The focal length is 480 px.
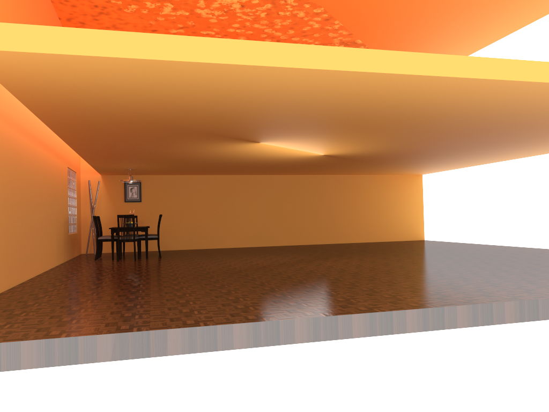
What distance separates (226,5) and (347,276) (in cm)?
503

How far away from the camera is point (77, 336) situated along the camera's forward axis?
2883mm

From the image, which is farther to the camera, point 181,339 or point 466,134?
point 466,134

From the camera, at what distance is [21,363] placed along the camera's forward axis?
2.79 m

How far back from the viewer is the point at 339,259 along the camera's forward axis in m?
7.45

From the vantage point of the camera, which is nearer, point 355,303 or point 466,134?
point 355,303

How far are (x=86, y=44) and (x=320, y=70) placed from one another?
1.54m

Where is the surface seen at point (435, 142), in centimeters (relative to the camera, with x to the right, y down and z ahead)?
(232, -92, 686)

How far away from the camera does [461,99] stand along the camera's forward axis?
14.1ft

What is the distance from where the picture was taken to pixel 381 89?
3.89m

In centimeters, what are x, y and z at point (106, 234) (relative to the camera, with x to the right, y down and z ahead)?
(-370, 62, 1048)

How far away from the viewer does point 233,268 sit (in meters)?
6.56

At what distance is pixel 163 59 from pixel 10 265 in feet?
11.1

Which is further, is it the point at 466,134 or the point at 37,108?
the point at 466,134

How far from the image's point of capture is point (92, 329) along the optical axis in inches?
120

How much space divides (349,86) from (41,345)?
2819 mm

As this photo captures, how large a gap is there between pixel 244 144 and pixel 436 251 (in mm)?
4210

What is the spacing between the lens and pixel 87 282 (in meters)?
5.43

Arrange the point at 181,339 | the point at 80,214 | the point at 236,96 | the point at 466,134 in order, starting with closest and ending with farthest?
the point at 181,339, the point at 236,96, the point at 466,134, the point at 80,214

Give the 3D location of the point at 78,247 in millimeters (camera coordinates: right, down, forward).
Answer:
(-4066, 849, 9839)

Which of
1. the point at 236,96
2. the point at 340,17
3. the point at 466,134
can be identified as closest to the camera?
the point at 236,96

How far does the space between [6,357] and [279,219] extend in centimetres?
889

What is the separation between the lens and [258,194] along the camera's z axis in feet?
37.3
